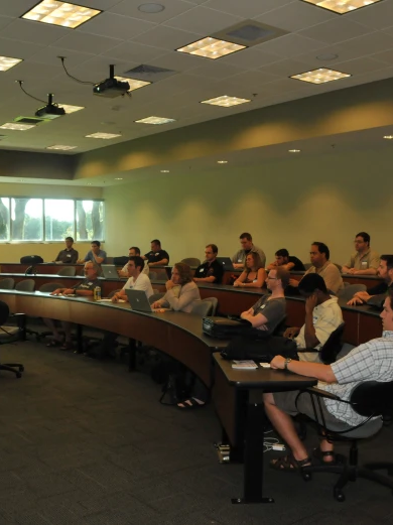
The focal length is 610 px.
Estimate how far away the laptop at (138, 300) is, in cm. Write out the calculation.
Edge pixels: (125, 289), (151, 311)
True size: about 36.9 cm
Apparent size = sqrt((151 - 125)^2 + (311 - 289)^2) = 34 px
Depth = focal length * true size / apparent size = 610 * 36.9 / 34 = 662.0 cm
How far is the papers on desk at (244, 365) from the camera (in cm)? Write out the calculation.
Edge pixels: (231, 365), (257, 365)
True size: about 16.3 cm
Apparent size = 257 - 231 = 26 px
Depth = focal length * true size / apparent size = 610 * 16.3 / 26 = 382.4 cm
